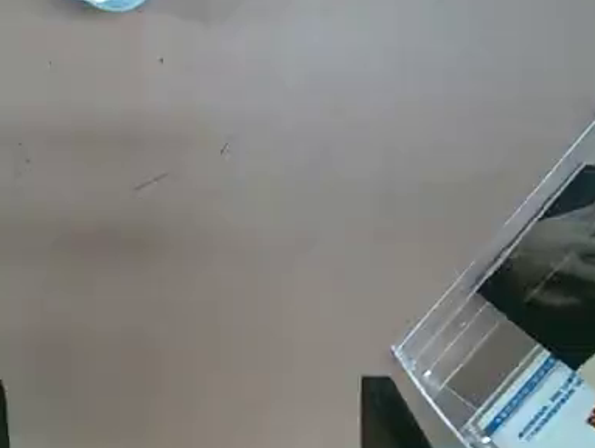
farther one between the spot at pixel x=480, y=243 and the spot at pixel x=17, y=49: The spot at pixel x=480, y=243.
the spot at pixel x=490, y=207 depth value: 61 cm.
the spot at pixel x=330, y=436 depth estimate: 64 cm.
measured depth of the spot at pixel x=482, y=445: 55 cm.
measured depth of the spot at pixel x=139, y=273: 58 cm.
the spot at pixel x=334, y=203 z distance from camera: 59 cm.
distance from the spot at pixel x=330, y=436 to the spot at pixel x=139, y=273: 26 cm.
